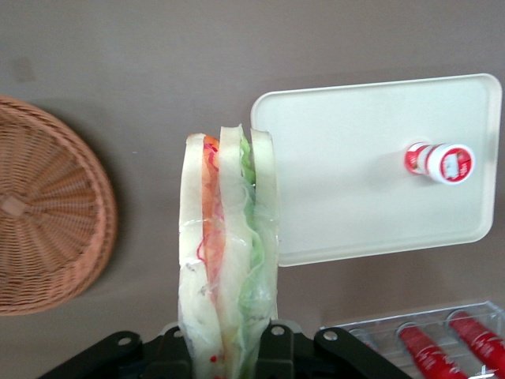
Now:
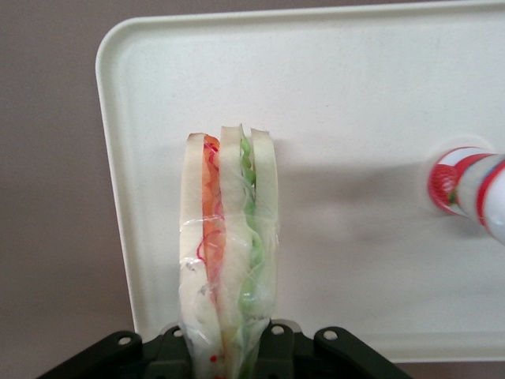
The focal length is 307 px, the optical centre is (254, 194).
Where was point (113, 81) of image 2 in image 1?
[255, 120]
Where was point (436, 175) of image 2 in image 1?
[407, 156]
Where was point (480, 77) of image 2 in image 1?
[423, 110]
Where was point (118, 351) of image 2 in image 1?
on the gripper
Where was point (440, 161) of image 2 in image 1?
[409, 149]
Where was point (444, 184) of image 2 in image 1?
[411, 159]
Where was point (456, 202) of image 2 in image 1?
[418, 167]
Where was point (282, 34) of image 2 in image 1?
[334, 95]
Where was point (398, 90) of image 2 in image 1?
[388, 118]
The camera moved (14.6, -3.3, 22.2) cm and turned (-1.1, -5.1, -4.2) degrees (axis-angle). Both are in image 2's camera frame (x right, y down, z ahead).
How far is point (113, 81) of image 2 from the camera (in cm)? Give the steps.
Match in image 1: (255, 120)
Lens distortion: small
Without the rotation = (255, 120) rotated by (1.1, 5.1, 4.2) degrees = (288, 115)
Shift in x = 288 − 113 = 175 px
Pixels from centre = 288 − 254 = 34 px
Depth = (focal length × move right − pixels from centre × move ahead) / shift = (307 × 14.6 − 34 × 22.2) / 175 = (4482.2 − 754.8) / 175 = 3727.4 / 175 = 21.3 cm
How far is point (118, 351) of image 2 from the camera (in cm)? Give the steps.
Match in image 1: it moves with the camera, so can't triangulate
Depth by eye ≈ 10.2 cm
